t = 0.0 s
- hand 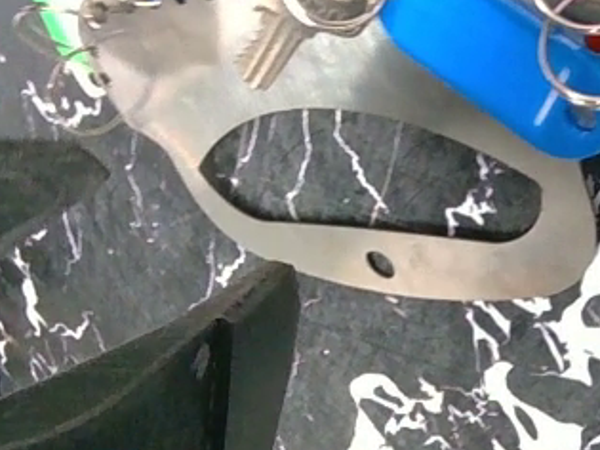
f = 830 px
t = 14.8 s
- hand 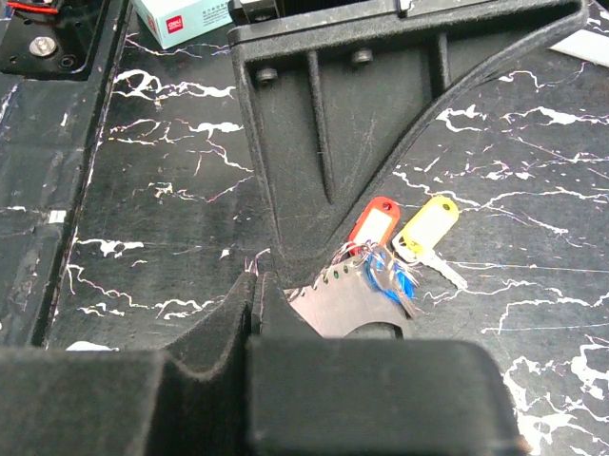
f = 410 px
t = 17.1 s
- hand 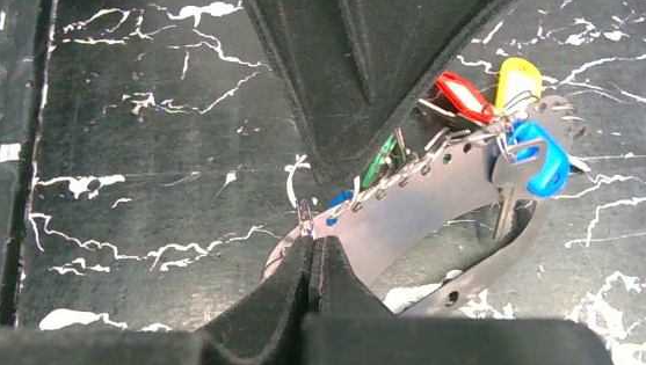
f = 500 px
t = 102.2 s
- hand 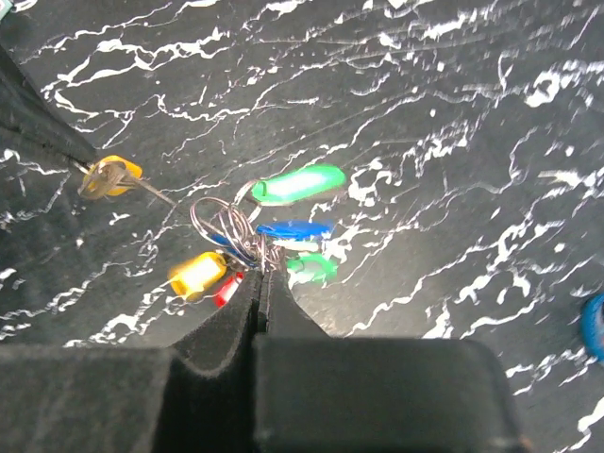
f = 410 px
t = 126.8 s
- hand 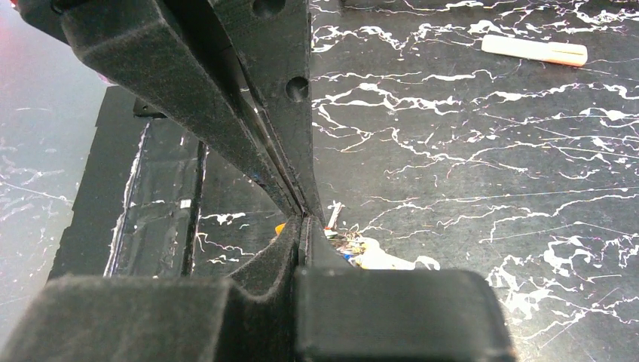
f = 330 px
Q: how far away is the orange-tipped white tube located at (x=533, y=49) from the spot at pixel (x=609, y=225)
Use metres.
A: 0.224 m
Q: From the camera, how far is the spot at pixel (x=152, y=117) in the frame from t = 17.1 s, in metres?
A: 0.259 m
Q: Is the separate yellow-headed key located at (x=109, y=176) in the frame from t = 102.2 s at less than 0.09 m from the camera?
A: no
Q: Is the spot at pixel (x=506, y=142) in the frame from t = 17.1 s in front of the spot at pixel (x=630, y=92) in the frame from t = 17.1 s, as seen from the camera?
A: yes
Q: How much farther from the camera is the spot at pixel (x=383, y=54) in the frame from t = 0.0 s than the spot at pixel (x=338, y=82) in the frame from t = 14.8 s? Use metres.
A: 0.025 m
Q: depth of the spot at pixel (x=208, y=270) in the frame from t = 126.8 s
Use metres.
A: 0.286 m
